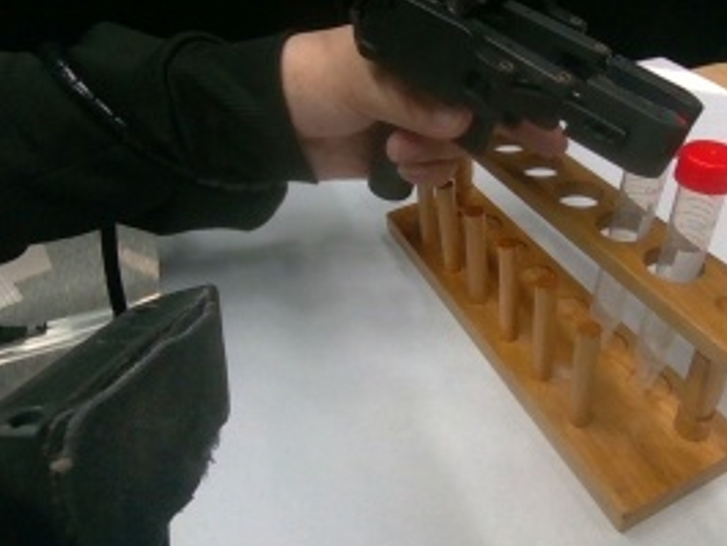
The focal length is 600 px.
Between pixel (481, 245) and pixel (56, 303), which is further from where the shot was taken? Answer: pixel (56, 303)
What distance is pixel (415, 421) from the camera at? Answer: 0.282 meters
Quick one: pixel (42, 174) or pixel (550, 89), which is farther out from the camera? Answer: pixel (42, 174)
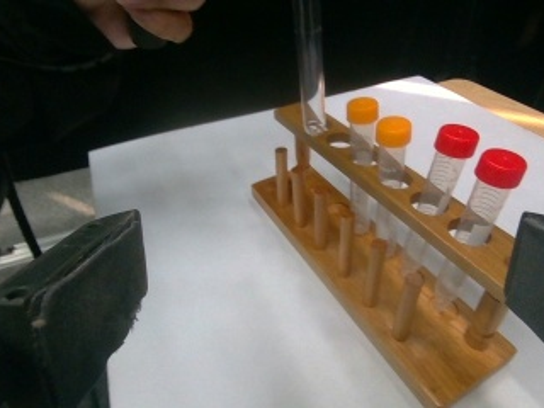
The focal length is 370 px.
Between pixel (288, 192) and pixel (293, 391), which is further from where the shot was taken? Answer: pixel (288, 192)
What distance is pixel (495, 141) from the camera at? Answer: 0.425 meters
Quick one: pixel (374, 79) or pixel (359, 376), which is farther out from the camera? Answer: pixel (374, 79)
